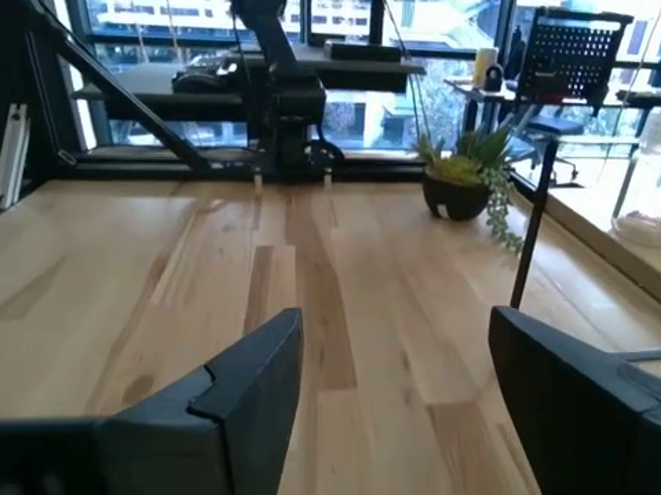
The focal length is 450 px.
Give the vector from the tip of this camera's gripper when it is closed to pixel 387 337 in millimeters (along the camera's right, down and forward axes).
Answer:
(31, 58, 270)

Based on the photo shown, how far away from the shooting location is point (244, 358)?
7.8 centimetres

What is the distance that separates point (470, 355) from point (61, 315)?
34.8 centimetres

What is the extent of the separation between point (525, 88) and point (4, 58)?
2.26m

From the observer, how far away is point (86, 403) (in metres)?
0.31

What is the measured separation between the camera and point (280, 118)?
66.6 centimetres

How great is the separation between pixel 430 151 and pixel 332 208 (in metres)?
0.16

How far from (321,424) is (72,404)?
0.549 feet

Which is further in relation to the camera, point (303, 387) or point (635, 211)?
point (303, 387)

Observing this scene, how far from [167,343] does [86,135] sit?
54.9 cm

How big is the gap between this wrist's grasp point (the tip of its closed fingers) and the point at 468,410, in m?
0.24

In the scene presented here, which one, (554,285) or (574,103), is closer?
(554,285)

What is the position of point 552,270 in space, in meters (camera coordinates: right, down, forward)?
(0.252, 0.026, 0.489)

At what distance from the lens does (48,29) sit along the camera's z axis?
596 millimetres

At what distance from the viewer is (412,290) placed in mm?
446

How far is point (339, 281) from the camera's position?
45.8 centimetres

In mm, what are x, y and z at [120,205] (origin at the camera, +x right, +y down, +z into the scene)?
(-278, -56, 613)

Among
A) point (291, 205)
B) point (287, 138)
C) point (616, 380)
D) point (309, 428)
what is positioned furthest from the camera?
point (287, 138)

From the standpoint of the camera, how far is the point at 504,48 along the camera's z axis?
7.918 feet

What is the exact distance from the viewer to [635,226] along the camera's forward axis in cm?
21.4

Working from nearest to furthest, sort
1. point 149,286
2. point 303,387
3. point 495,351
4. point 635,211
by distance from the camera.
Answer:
point 495,351 → point 635,211 → point 303,387 → point 149,286

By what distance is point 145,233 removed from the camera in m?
0.54

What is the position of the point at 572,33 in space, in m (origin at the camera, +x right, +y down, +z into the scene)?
(1.205, -1.069, 2.132)

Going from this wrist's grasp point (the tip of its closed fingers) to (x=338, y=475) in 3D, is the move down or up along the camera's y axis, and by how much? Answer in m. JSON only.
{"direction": "down", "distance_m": 0.116}

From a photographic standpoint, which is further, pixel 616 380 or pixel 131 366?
pixel 131 366

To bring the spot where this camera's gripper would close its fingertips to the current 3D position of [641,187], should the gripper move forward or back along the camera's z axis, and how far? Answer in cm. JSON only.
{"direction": "forward", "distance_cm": 10.1}

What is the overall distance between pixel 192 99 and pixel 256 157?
36.0 cm
